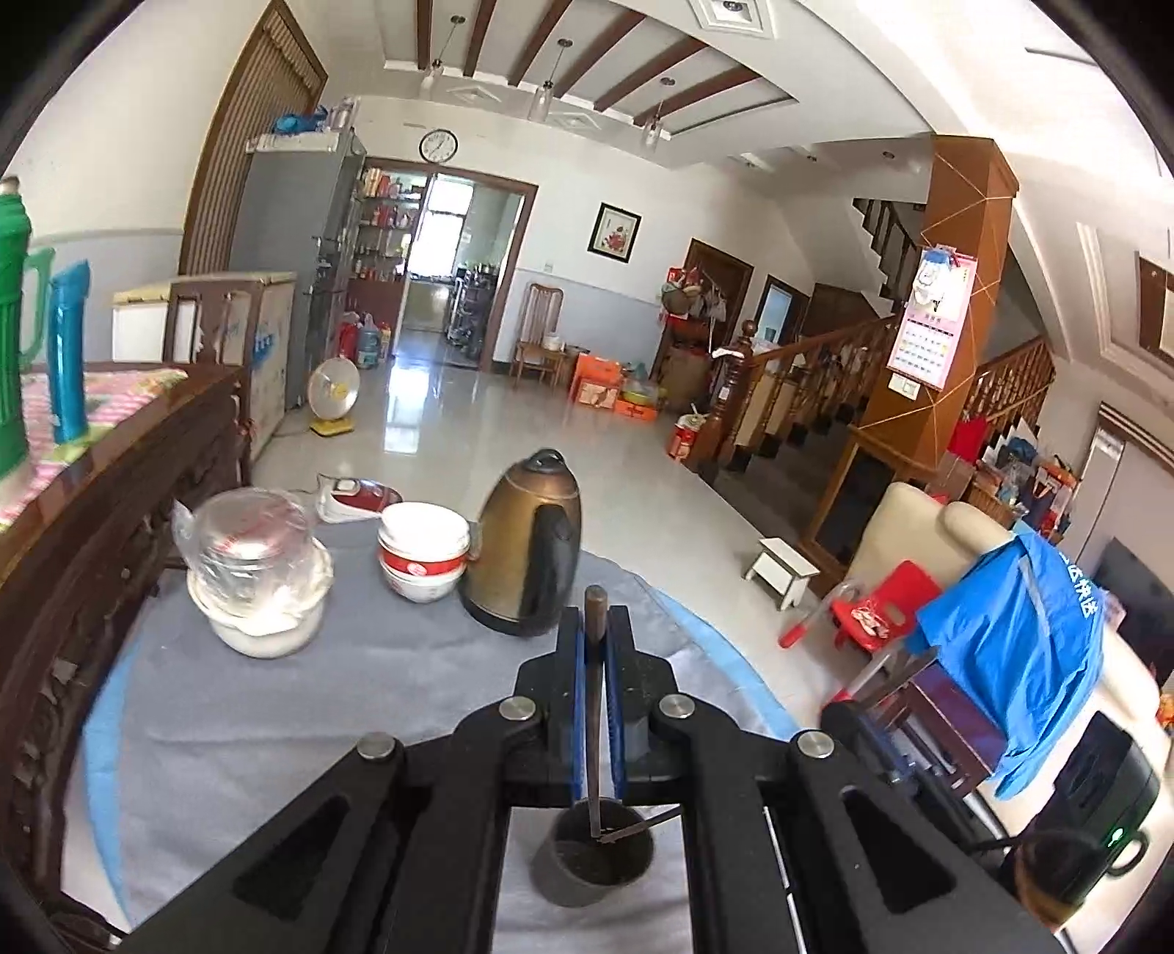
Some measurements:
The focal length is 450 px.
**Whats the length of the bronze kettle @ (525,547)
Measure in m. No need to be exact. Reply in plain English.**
Physically, the bronze kettle @ (525,547) is about 0.25 m in length.

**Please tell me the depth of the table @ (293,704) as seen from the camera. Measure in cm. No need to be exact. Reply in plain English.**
In this image, the depth of the table @ (293,704) is roughly 37 cm.

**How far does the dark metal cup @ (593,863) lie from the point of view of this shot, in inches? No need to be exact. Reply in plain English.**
Measured from the camera, the dark metal cup @ (593,863) is 11 in away.

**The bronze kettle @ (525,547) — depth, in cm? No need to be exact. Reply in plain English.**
The camera sees the bronze kettle @ (525,547) at a depth of 53 cm.

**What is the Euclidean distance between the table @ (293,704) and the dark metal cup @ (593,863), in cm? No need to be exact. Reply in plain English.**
The vector from the table @ (293,704) to the dark metal cup @ (593,863) has a length of 34 cm.

